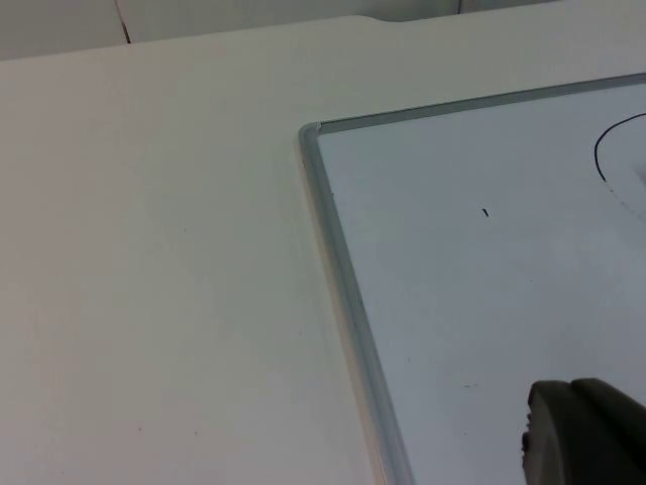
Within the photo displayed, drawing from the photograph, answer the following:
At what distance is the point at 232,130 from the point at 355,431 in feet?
1.073

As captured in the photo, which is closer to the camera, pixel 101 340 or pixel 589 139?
pixel 101 340

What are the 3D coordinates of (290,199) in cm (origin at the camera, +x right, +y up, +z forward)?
(-3.2, 4.7, 53.7)

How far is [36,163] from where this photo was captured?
0.575 metres

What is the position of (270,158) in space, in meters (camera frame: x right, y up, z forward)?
(-0.053, 0.088, 0.573)

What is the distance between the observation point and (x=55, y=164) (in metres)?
0.573

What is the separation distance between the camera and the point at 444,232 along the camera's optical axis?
50.5 cm

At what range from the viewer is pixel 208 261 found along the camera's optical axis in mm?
495

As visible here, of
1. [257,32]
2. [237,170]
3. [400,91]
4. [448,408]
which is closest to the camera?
[448,408]

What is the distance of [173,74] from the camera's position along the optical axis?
0.664 metres

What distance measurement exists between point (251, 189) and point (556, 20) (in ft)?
1.384

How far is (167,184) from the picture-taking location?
1.814ft

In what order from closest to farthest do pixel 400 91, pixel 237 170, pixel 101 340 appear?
pixel 101 340 → pixel 237 170 → pixel 400 91

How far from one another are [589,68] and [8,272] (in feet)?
1.917

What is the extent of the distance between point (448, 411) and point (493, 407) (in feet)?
0.096

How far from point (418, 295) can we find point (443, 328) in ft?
0.110

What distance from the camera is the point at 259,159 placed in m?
0.572

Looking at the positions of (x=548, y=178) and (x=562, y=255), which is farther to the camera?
(x=548, y=178)

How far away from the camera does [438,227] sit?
508 millimetres

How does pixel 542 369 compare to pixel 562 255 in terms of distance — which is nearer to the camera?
pixel 542 369

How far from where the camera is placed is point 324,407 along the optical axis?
41.0cm

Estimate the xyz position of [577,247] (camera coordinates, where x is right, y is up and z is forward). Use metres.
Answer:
(0.197, 0.005, 0.490)
